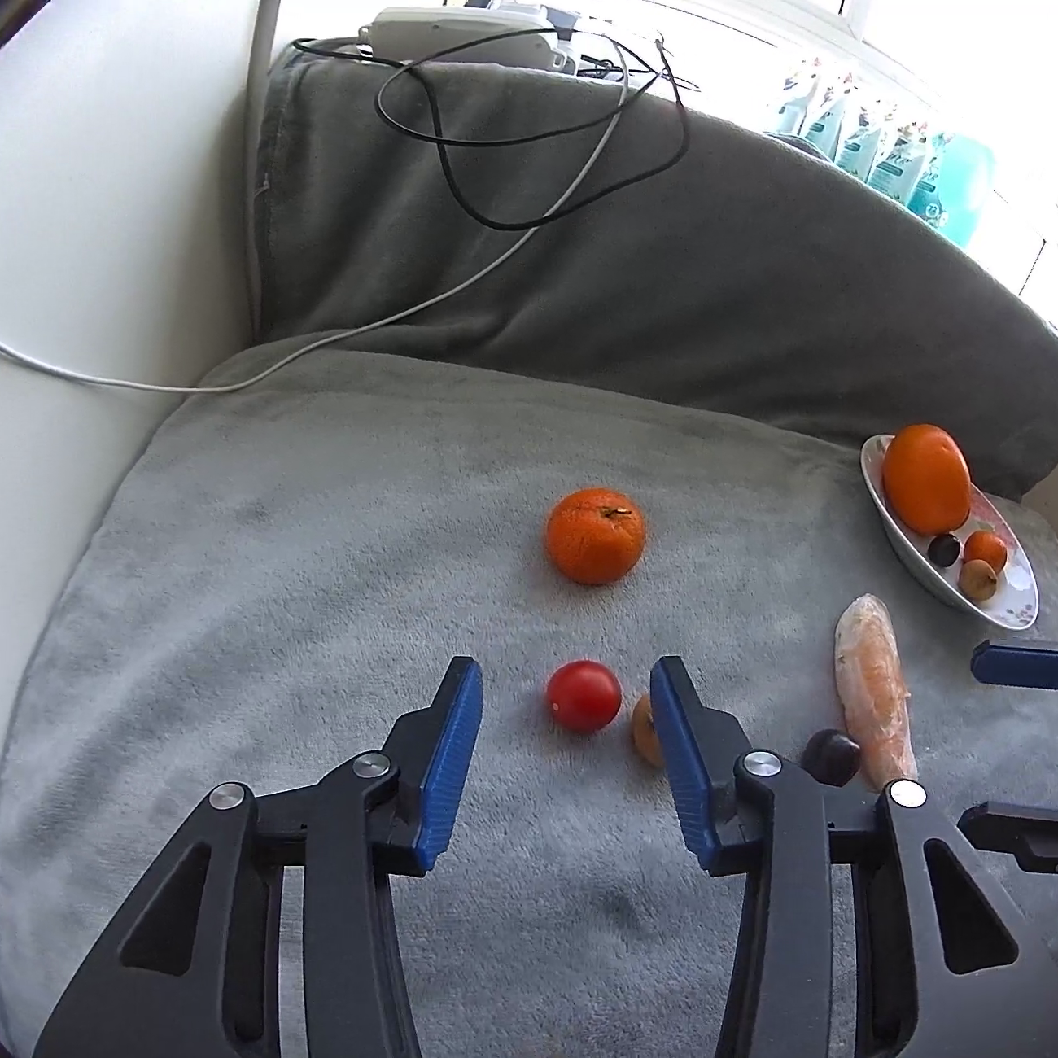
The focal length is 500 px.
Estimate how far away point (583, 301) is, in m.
0.301
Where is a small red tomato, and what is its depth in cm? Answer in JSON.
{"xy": [583, 697], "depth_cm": 15.9}
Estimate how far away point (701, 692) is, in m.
0.187
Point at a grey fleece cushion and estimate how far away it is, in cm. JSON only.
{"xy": [268, 570], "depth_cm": 17.4}
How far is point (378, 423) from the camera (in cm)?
24.4
